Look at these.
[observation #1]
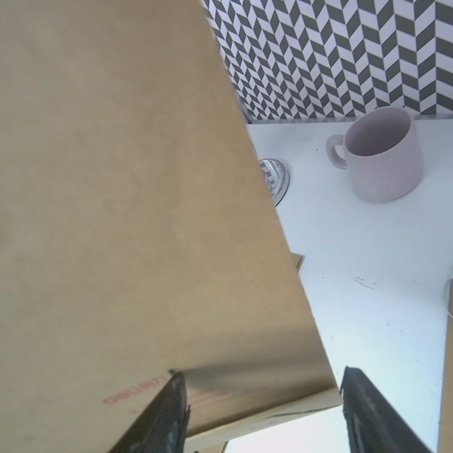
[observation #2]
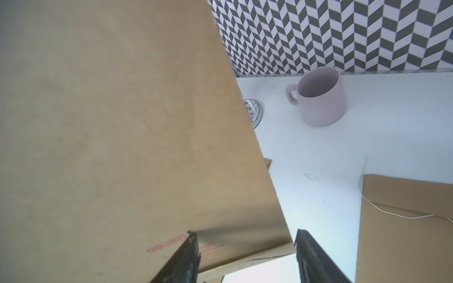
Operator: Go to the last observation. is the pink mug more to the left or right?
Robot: right
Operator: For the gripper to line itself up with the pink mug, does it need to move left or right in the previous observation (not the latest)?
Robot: right
